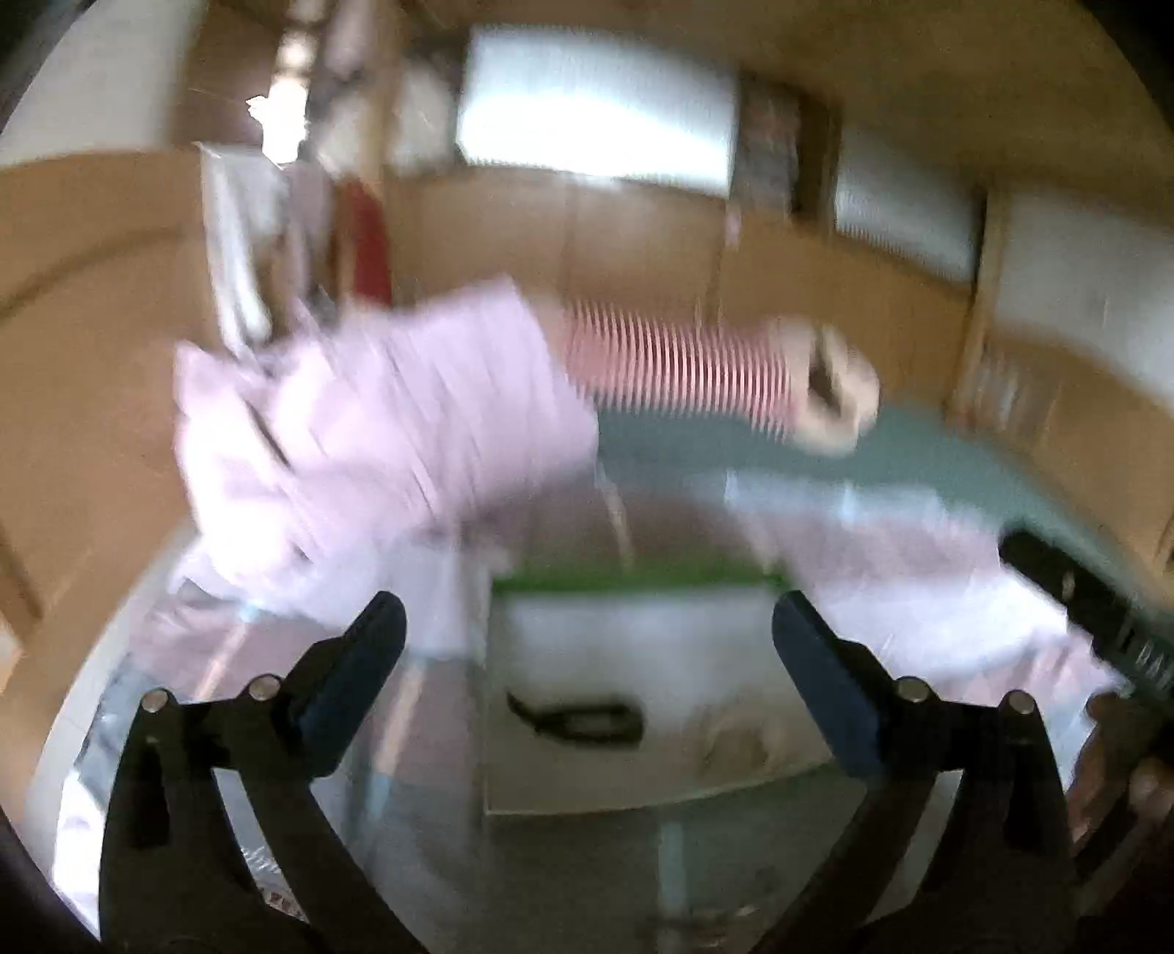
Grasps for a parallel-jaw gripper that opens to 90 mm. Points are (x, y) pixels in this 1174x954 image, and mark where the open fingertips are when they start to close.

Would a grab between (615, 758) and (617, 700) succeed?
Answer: Yes

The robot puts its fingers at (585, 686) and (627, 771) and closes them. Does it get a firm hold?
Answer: Yes

